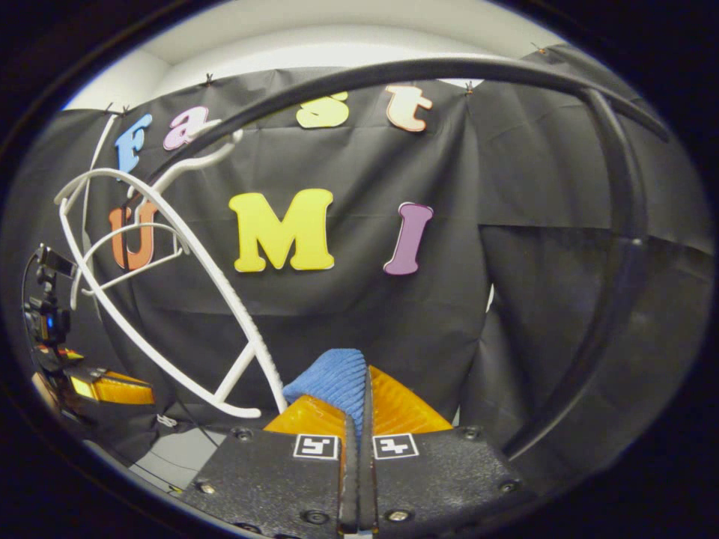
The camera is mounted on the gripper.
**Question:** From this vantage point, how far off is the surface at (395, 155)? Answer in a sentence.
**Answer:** The surface at (395, 155) sits about 31 inches away.

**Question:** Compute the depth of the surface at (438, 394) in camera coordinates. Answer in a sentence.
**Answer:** I'd say 43 inches.

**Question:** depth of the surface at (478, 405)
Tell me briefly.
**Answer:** Somewhere near 35 inches.

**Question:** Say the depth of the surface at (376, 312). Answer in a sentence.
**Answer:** It's roughly 37 inches from the lens.

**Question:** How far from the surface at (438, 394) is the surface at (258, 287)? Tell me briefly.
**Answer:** 44 inches or so.

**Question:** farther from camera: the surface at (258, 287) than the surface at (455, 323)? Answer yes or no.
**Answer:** no

